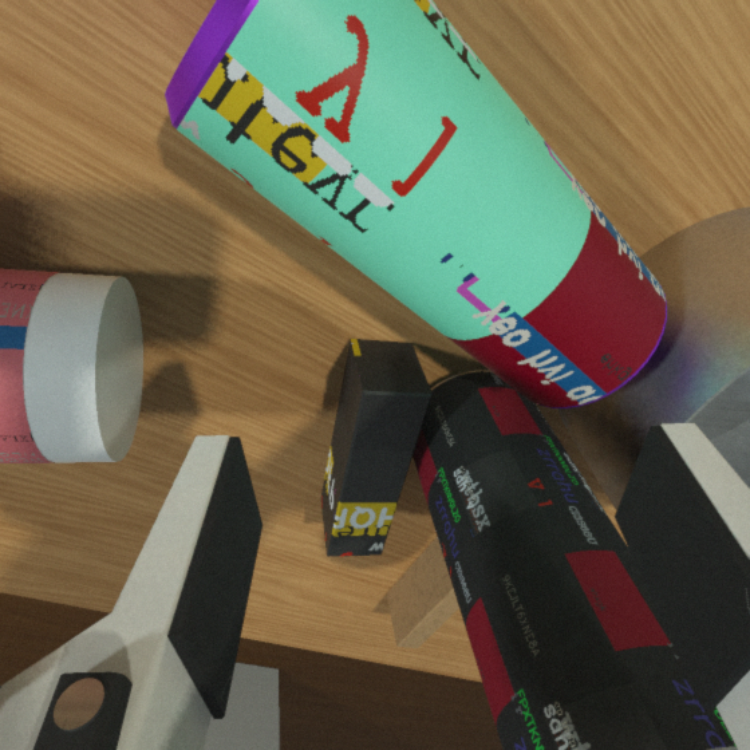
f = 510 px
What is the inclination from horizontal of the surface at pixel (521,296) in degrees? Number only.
5
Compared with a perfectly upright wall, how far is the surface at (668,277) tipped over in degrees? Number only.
3
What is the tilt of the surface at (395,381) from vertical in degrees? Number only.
0
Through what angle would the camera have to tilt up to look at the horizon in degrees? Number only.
52
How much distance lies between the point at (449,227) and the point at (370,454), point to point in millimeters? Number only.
91
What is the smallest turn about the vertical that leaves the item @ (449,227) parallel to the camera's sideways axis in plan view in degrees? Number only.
43
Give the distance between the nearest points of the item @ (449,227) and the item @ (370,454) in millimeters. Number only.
17
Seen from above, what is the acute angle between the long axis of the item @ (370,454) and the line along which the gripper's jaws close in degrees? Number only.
78
